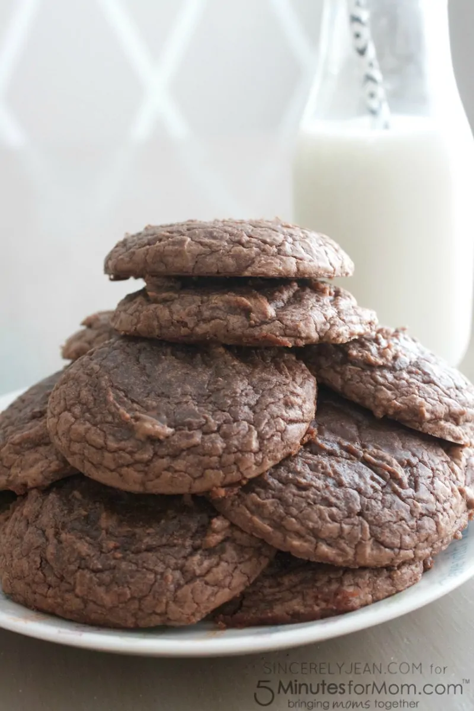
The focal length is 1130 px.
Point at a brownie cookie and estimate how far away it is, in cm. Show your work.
Position in the image: (180, 415)
Edge pixels: (47, 420), (314, 408)
Size in pixels = √((314 - 47)² + (420 - 408)²) = 267 px
Real size ≈ 7.3 cm
Distance = focal length · real size / size in pixels = 1130 · 7.3 / 267 = 30.9 cm
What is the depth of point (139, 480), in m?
0.30
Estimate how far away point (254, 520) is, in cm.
30.2
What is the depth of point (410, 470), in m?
0.32
